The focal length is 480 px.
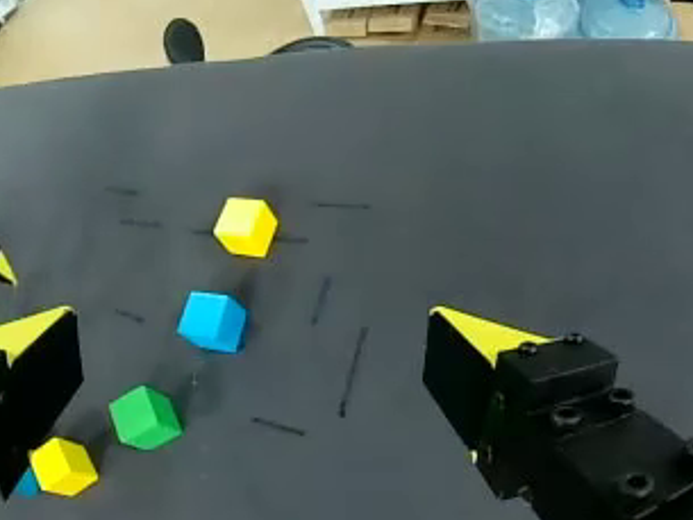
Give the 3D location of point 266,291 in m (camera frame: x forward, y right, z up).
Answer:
(0.328, -0.054, -0.022)

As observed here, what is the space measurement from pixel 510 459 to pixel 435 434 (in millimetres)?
190

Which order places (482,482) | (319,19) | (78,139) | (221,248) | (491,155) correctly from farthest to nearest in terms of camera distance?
(319,19) → (78,139) → (221,248) → (491,155) → (482,482)

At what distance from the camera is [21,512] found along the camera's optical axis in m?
0.27

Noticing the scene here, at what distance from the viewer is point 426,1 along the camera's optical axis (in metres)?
1.46

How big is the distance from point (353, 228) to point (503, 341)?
0.810 feet

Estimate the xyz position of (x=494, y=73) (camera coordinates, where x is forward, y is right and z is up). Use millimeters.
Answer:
(373, 130, 150)

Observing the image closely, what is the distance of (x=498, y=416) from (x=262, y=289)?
26.3 centimetres

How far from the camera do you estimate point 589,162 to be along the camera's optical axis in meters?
0.31

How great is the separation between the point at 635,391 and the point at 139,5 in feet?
9.86

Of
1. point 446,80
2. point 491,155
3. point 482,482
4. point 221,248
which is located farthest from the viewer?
point 446,80

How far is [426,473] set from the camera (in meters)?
0.25

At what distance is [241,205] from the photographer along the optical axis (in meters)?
0.33

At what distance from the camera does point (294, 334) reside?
30.8 centimetres

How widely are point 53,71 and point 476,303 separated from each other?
288.5cm

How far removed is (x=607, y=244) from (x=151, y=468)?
0.32 meters

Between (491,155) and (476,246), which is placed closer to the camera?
(476,246)

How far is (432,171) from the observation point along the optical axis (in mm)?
343

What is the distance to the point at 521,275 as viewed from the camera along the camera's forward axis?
28.7 centimetres

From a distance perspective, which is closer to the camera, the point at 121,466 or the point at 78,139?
the point at 121,466

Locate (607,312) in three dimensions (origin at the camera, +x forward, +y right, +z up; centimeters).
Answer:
(25.9, 15.7, -3.9)

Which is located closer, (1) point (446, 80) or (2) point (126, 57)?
(1) point (446, 80)

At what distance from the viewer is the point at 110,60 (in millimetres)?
2118
